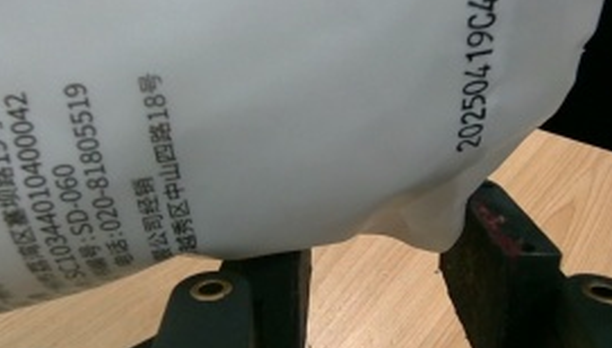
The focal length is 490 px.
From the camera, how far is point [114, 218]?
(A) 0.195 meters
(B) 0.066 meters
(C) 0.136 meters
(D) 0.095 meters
(B)
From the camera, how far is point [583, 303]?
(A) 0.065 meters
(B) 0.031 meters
(A)
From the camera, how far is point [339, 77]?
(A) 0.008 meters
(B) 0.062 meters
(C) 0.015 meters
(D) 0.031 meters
(B)
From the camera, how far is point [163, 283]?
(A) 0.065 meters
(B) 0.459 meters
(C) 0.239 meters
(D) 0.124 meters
(C)
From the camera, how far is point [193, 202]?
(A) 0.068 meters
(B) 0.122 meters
(A)
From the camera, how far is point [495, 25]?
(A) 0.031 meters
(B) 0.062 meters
(B)
